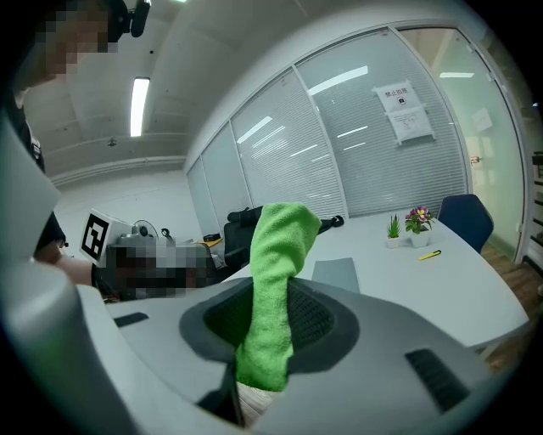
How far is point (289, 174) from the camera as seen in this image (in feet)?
4.09

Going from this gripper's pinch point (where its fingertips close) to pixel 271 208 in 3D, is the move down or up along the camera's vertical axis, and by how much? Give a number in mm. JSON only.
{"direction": "up", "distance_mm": 59}

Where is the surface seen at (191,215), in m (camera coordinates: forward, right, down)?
(3.001, -2.083, 0.012)

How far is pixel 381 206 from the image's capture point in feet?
2.72

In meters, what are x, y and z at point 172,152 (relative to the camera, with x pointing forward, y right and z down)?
(2.623, -2.556, -1.610)

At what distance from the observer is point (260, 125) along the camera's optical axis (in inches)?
51.12

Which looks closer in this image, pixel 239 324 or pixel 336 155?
pixel 239 324

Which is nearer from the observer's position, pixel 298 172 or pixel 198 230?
pixel 298 172

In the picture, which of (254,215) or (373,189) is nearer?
(373,189)

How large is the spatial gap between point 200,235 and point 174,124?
9.341ft

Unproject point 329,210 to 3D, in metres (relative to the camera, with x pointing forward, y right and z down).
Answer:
(1.099, 0.523, -0.042)

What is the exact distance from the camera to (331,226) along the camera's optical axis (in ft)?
3.09

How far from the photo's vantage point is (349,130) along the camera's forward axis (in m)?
0.82

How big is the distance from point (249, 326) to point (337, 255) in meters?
0.54

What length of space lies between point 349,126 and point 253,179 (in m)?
1.17

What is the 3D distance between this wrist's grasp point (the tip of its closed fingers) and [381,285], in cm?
38.2

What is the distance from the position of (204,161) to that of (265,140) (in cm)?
155.7

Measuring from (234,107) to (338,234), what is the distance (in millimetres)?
1974

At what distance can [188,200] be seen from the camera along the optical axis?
301.4 cm

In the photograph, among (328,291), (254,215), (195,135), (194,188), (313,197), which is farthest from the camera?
(194,188)

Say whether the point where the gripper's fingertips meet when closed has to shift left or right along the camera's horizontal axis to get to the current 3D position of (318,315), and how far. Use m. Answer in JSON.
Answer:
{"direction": "right", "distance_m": 0.032}

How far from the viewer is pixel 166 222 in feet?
8.41

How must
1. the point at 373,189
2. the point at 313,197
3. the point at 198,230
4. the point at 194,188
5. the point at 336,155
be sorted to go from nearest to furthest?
the point at 373,189, the point at 336,155, the point at 313,197, the point at 194,188, the point at 198,230

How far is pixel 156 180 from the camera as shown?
247.9cm

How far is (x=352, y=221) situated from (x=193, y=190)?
10.651 feet

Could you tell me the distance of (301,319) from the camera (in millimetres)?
70

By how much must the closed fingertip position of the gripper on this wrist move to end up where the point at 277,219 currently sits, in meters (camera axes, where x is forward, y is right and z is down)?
(0.005, 0.012, -0.049)
